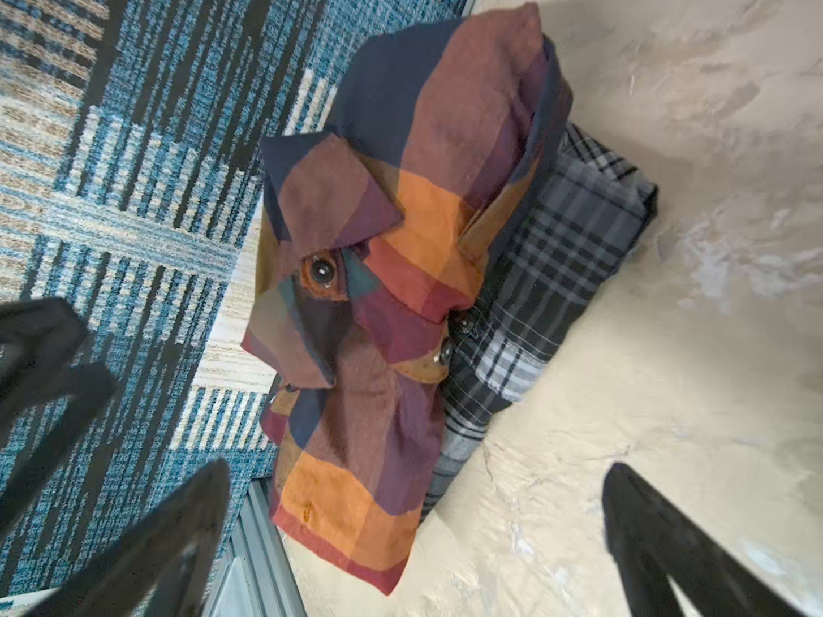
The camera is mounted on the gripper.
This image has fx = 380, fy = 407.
**Before grasping the grey-black-white plaid shirt at [556, 256], should you move the gripper right? Answer yes or no.**
yes

**What's the image-vertical offset of the grey-black-white plaid shirt at [556, 256] from the gripper's line in the wrist camera? Give it in inches. Digits only. Count up as positive.**
0.5

**From the fingertips, how far forward (along the gripper axis) is the grey-black-white plaid shirt at [556, 256]? Give it in inches. Digits only.**
4.0

